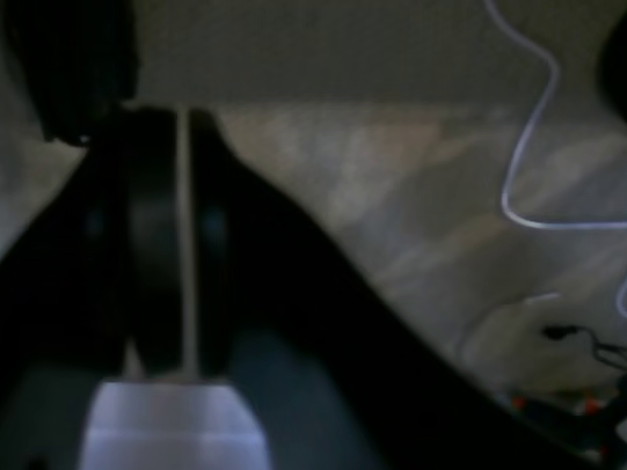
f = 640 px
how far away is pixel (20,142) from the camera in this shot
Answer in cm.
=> 62.3 centimetres.
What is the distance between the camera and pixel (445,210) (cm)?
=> 78.3 centimetres.
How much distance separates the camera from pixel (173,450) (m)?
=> 0.946 metres.
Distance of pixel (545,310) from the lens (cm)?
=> 94.4 centimetres.
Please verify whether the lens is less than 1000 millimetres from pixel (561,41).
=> Yes.
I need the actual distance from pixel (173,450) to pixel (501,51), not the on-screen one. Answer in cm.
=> 69.8 centimetres.
